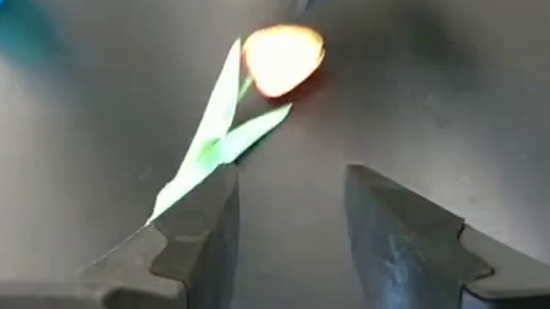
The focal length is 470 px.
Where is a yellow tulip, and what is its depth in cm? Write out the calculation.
Position in the image: (283, 48)
Endpoints: (250, 72), (322, 36)
Span in the image = √((322 − 250)² + (72 − 36)²) = 80 px
True span ≈ 4.3 cm
Distance = focal length × true span ÷ span in the image = 470 × 4.3 ÷ 80 = 25.3 cm
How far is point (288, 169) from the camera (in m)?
0.249
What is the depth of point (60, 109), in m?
0.309
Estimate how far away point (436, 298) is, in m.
0.065
